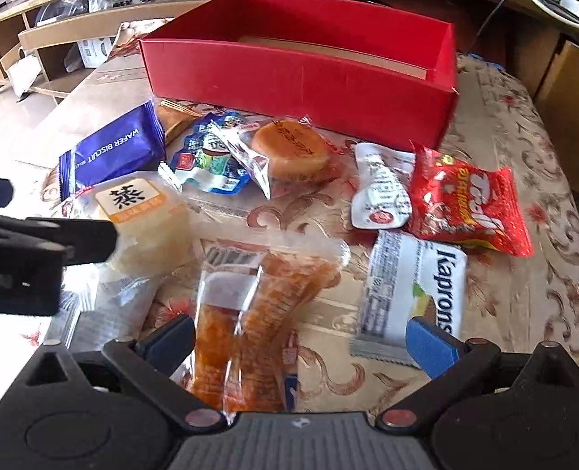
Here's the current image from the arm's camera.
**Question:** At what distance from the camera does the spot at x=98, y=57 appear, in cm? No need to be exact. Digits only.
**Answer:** 64

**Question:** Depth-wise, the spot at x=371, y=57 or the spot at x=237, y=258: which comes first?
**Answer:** spot at x=237, y=258

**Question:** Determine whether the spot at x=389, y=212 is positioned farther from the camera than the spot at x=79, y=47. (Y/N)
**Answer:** N

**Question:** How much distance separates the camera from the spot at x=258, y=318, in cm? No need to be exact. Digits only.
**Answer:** 15

